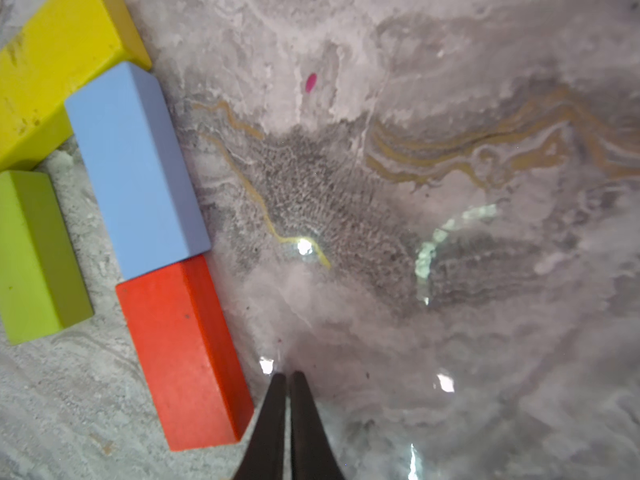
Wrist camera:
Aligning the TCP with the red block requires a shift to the left.
